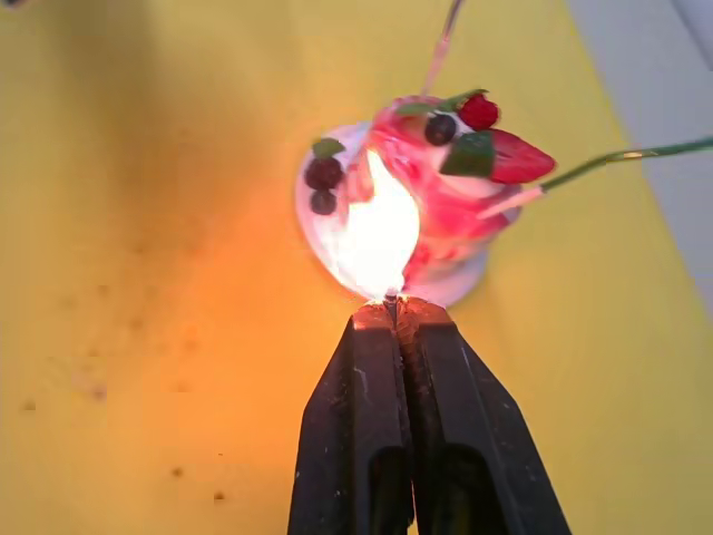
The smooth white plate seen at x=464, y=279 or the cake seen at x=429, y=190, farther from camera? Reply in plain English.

Between the smooth white plate seen at x=464, y=279 and the cake seen at x=429, y=190, the object deeper in the scene is the smooth white plate.

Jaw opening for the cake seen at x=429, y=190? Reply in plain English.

The cake seen at x=429, y=190 is roughly 11.3 centimetres across.

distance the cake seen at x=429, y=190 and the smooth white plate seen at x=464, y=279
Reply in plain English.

The straight-line distance between the cake seen at x=429, y=190 and the smooth white plate seen at x=464, y=279 is 6.8 centimetres.

